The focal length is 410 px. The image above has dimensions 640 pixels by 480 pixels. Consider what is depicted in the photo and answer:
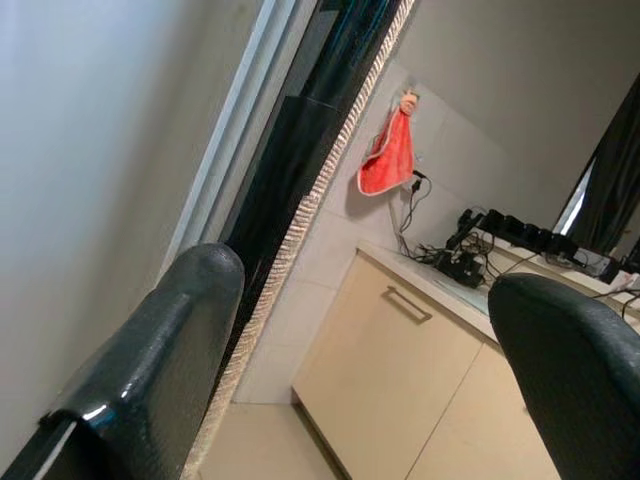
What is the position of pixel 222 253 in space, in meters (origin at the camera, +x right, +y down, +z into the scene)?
(-0.025, 0.001, 0.098)

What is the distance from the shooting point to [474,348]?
0.959 metres

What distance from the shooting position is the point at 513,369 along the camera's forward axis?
0.311 ft

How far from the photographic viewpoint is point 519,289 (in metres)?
0.093

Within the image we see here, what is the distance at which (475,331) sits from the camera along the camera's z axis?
0.965 metres

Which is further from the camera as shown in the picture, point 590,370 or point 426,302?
point 426,302

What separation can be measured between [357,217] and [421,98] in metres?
0.377

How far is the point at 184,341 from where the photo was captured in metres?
0.067

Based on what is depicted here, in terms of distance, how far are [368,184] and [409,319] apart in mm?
378

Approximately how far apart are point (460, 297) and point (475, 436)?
0.325 meters

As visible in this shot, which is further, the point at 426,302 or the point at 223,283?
the point at 426,302

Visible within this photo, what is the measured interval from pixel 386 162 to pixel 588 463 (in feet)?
3.468

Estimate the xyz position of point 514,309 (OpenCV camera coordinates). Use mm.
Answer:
(43, 14, 93)

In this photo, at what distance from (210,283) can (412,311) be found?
41.45 inches

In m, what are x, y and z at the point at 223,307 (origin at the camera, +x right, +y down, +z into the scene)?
(-0.022, 0.013, 0.086)

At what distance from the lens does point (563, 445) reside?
0.075 metres

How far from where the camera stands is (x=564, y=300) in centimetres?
8.1

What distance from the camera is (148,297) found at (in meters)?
0.075

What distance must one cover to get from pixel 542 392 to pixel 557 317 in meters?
0.016

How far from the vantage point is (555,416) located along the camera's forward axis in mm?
77
